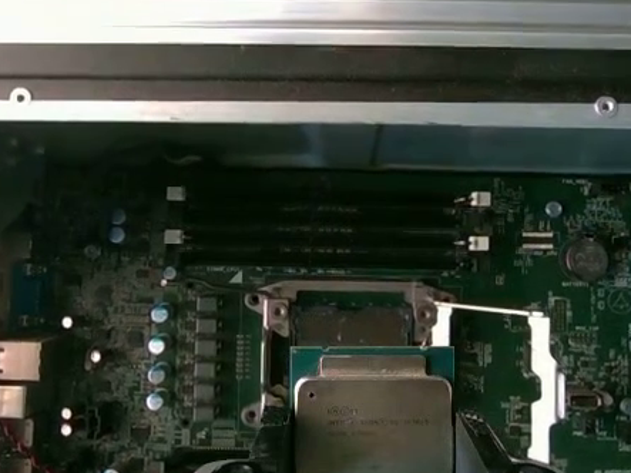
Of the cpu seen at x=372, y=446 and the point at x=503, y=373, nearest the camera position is the cpu seen at x=372, y=446.
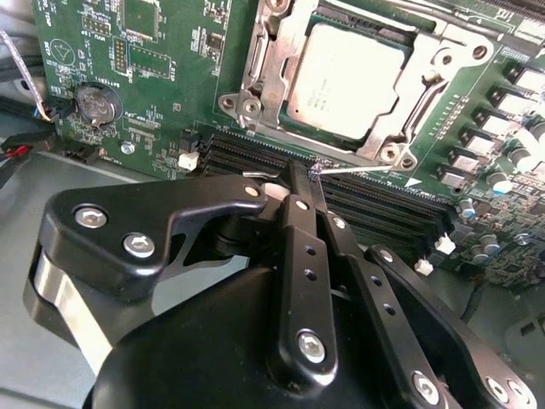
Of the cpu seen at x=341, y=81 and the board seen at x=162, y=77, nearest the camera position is the cpu.
